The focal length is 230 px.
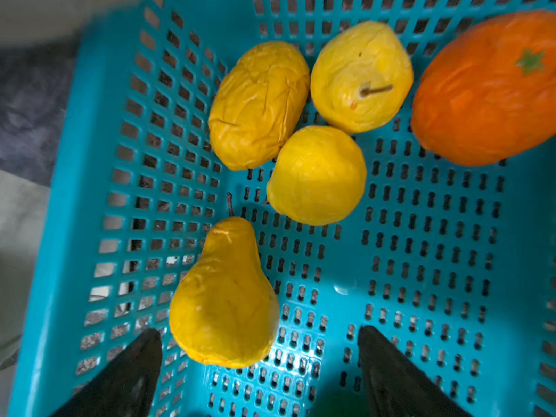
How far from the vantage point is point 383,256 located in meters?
0.163

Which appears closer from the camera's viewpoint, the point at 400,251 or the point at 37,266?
the point at 37,266

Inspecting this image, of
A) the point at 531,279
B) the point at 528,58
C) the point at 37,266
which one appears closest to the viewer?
the point at 37,266

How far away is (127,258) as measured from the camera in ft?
0.372

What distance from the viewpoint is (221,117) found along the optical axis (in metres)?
0.138

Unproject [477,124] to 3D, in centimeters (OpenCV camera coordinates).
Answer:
(9.4, -3.7, 11.8)

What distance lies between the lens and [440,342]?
0.155 metres

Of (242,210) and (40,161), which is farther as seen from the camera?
(242,210)

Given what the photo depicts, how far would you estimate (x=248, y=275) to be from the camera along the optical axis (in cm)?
13.0

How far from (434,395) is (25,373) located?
0.145 metres

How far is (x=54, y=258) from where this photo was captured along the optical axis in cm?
8.8

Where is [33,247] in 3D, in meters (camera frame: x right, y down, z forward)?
(-0.132, 0.020, 0.115)

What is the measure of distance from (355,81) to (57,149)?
0.498ft

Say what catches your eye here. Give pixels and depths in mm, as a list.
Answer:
- pear [222, 303]: 114 mm

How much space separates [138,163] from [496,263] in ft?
0.700

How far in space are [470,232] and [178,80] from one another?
19.7 cm

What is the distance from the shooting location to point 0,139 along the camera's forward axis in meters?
0.091

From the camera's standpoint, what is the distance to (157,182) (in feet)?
0.405
